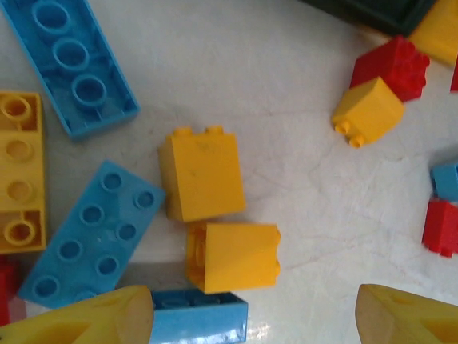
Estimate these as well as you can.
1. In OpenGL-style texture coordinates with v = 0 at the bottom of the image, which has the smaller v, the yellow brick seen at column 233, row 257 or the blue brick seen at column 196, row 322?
The blue brick
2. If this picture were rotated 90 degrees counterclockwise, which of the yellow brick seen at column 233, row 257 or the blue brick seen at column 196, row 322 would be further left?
The yellow brick
